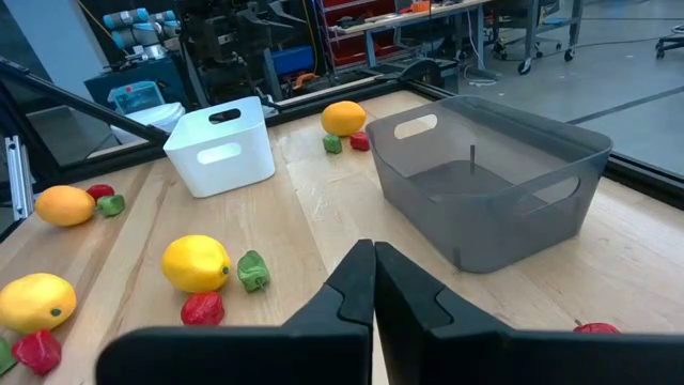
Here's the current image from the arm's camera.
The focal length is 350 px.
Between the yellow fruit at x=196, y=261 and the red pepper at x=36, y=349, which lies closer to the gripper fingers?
yellow fruit
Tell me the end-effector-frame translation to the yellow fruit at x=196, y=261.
left: 0.139 m / down: 0.104 m / forward: 0.164 m
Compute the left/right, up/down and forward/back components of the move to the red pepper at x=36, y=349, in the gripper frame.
left: 0.255 m / down: 0.155 m / forward: 0.116 m
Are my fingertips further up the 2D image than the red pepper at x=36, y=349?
yes
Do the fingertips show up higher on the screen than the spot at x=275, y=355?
yes
